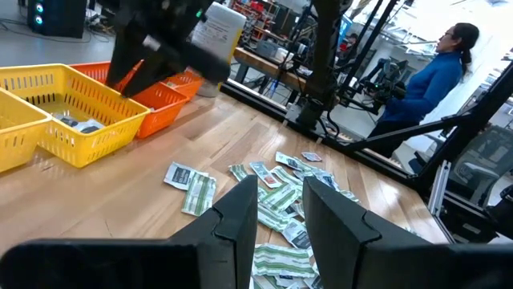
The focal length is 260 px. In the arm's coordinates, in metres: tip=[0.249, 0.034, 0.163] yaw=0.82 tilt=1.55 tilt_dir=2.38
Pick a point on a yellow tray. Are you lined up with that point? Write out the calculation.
Yellow tray: at (50, 85)
Spot straight below the gripper: below the image
Offset right in the image ≈ -0.279 m
Offset up in the image ≈ 0.271 m
Image right, in the arm's axes = (cos(yaw), sin(yaw)) = (cos(0.82), sin(0.82)) = (0.682, 0.731)
Image up, in the arm's axes = (-sin(yaw), cos(yaw)) = (-0.731, 0.682)
Move = offset right × image right + offset up × image up = -0.279 × (0.682, 0.731) + 0.271 × (-0.731, 0.682) = (-0.388, -0.019) m
New position = tip + move = (0.249, 0.034) + (-0.388, -0.019) = (-0.139, 0.015) m
Length of the move = √((-0.388)² + (-0.019)²) = 0.388 m
Lined up (within 0.02 m)? 0.388 ≥ 0.02, so no
